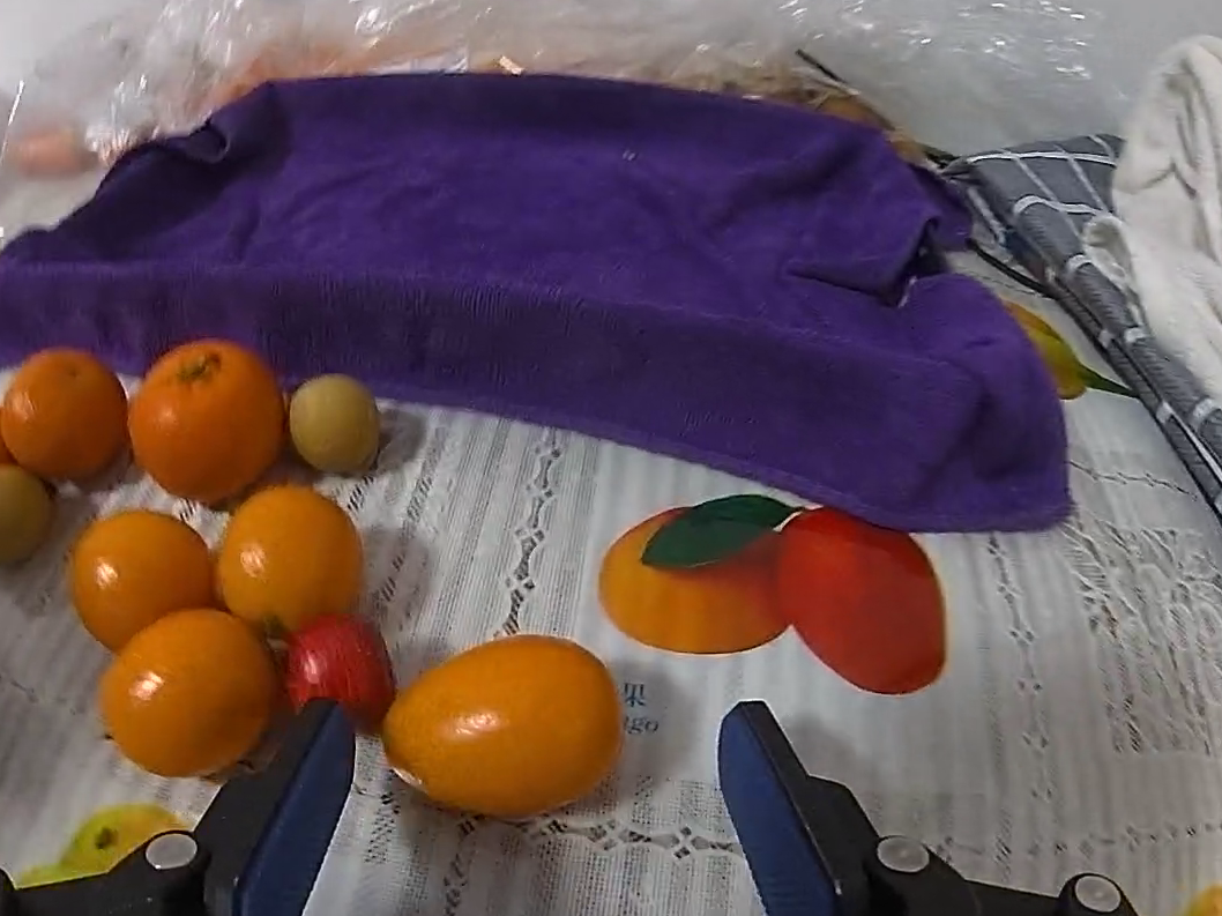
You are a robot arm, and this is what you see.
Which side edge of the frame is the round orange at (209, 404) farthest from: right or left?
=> right
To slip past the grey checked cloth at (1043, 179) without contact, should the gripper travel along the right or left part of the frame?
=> left
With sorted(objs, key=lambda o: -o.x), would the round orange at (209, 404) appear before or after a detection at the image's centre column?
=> after
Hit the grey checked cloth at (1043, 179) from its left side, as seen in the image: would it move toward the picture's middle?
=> no
